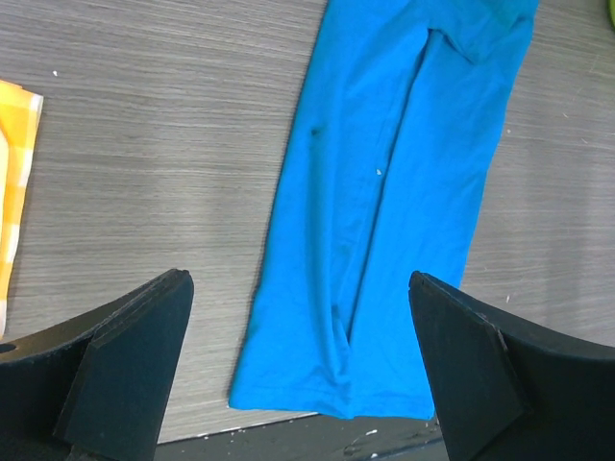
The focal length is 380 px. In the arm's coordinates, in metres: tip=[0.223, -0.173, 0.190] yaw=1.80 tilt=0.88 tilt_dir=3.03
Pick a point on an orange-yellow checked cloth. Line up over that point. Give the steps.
Orange-yellow checked cloth: pixel (20, 105)
Going straight down, the gripper lands at: (220, 242)
Offset right in the image ≈ -0.131 m
Offset up in the image ≈ 0.096 m
Image right, in the arm's axes = (cos(yaw), sin(yaw)) = (cos(1.80), sin(1.80)) = (-0.227, 0.974)
Image up, in the arm's axes = (-sin(yaw), cos(yaw)) = (-0.974, -0.227)
Move = offset right · image right + offset up · image up = -0.131 · (-0.227, 0.974) + 0.096 · (-0.974, -0.227) = (-0.064, -0.149) m
Target = tip + move = (0.223, -0.173) + (-0.064, -0.149) = (0.159, -0.322) m
Length of the move = √((-0.064)² + (-0.149)²) = 0.162 m
Lined up before moving (within 0.02 m)? 0.162 ≥ 0.02, so no
